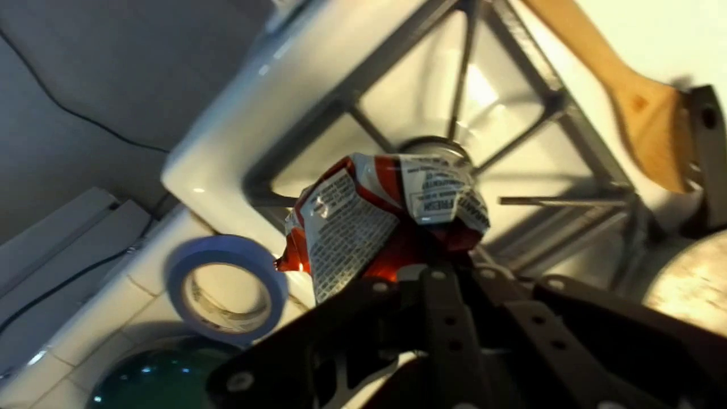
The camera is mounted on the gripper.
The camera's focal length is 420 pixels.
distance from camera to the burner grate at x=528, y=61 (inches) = 12.5
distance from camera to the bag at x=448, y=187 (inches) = 5.9
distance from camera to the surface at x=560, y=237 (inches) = 14.7
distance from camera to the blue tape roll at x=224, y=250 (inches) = 14.3
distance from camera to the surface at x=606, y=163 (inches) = 13.6
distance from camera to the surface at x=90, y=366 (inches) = 18.3
